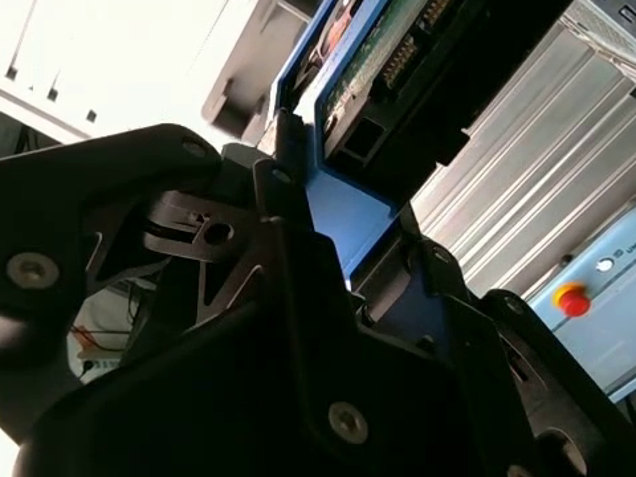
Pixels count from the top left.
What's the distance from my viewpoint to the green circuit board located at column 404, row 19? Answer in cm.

12.1 centimetres

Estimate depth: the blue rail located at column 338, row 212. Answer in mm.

134 millimetres

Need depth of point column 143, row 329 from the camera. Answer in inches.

50.6 inches

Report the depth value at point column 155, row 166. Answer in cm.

9.7 centimetres

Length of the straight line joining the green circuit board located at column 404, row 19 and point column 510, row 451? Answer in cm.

9.3 centimetres

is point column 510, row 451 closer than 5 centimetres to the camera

No

